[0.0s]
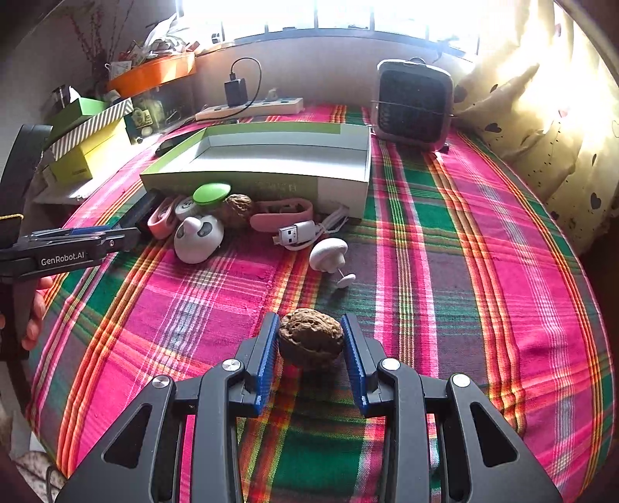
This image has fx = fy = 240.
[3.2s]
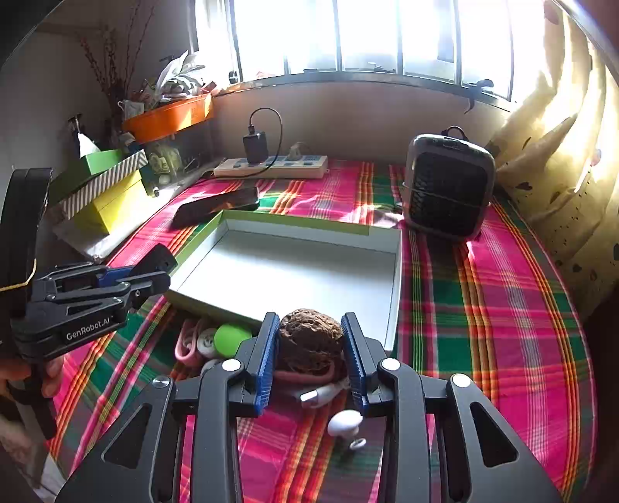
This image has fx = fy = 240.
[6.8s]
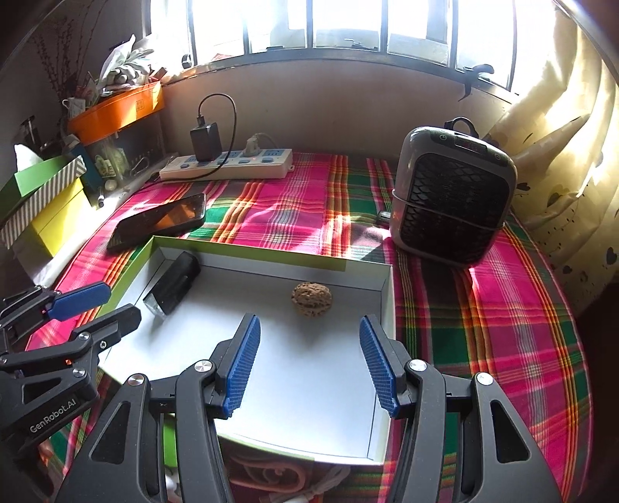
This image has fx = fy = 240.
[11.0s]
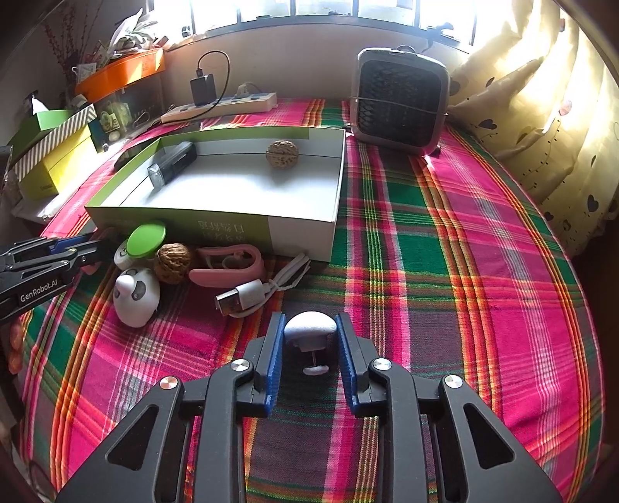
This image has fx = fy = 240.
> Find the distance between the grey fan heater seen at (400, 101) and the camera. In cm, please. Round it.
~21 centimetres
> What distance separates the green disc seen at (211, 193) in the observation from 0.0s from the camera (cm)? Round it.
~17 centimetres
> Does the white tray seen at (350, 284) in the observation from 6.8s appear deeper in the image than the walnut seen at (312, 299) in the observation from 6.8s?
Yes
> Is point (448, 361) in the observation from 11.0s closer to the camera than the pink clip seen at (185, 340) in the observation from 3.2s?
Yes
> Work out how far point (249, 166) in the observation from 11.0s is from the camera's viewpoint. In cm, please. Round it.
~23 centimetres
